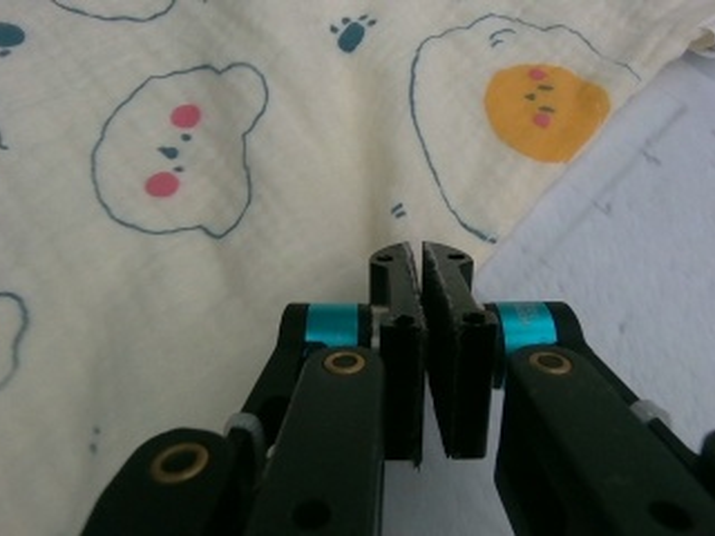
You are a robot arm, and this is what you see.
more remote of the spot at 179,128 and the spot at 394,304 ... the spot at 179,128
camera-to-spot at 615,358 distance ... 11 centimeters
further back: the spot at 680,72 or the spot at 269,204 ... the spot at 680,72
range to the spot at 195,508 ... 5 centimeters
